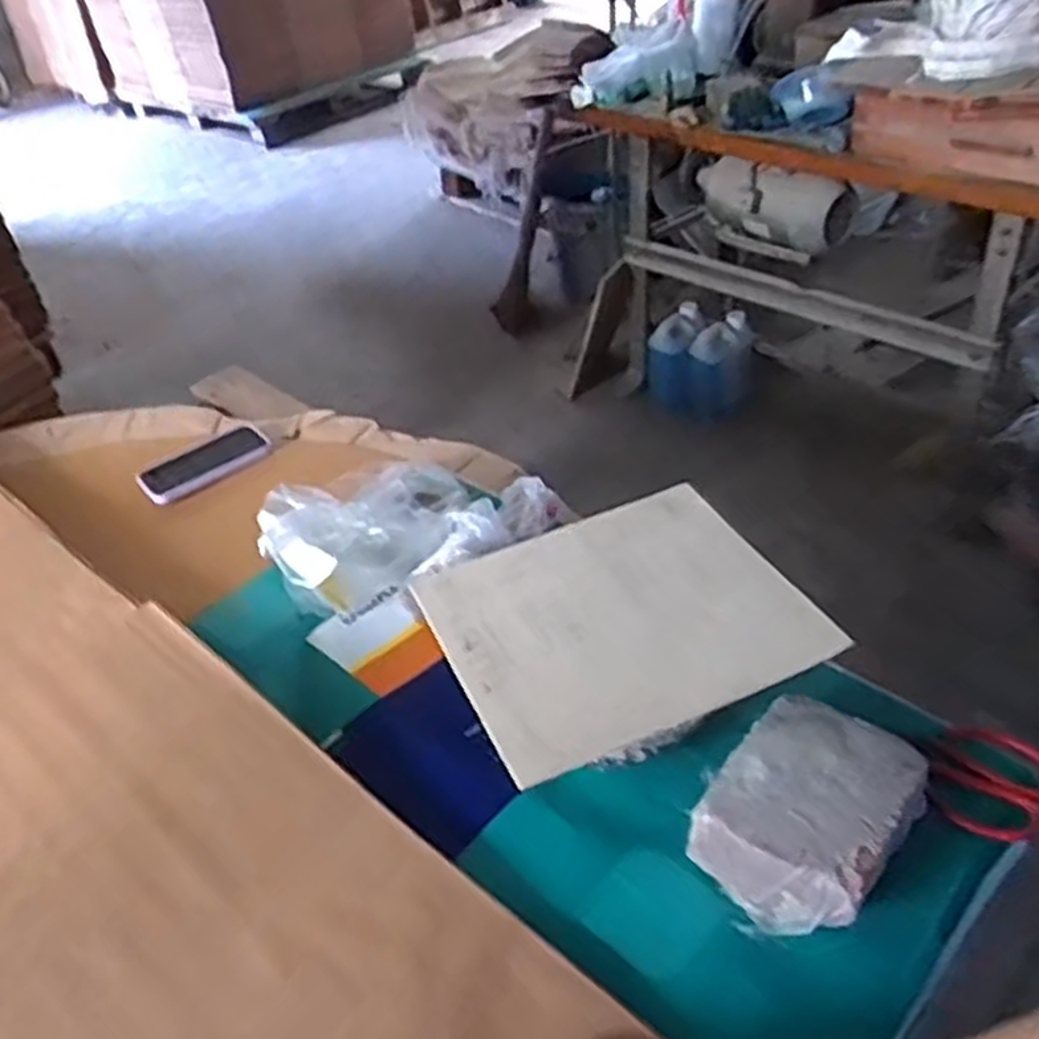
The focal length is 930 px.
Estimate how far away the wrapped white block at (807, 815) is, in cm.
65.5
